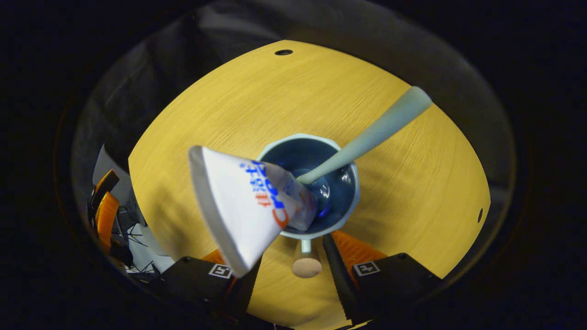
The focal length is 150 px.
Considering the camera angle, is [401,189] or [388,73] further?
[388,73]

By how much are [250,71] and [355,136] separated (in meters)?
0.317

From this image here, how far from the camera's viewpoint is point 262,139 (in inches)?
8.97

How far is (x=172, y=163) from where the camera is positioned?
0.727ft

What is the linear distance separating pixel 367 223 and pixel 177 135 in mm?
407

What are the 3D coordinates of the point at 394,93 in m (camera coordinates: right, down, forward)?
(0.244, -0.207, 0.247)

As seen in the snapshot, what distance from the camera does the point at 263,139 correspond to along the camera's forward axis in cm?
22.8

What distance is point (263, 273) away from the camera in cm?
17.1

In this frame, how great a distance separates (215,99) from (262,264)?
378 mm

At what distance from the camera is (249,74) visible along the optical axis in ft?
0.923

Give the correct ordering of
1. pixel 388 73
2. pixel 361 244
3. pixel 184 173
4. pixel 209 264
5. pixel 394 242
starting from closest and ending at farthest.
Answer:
pixel 209 264
pixel 361 244
pixel 394 242
pixel 184 173
pixel 388 73

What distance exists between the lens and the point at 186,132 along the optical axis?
24.0 cm

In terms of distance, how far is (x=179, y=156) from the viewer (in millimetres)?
226

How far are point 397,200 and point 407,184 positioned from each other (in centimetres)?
3.6

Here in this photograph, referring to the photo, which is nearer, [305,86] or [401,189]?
[401,189]

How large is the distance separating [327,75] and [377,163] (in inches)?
9.74

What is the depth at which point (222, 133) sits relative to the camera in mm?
236

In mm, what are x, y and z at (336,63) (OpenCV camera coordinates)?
(117, -324, 286)

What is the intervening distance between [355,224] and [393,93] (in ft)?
1.117

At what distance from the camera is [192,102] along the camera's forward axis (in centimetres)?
26.4

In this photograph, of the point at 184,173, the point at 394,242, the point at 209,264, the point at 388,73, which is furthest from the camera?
the point at 388,73

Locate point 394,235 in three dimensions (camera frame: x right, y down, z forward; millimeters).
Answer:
(162, 122, 172)

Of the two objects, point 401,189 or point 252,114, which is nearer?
point 401,189
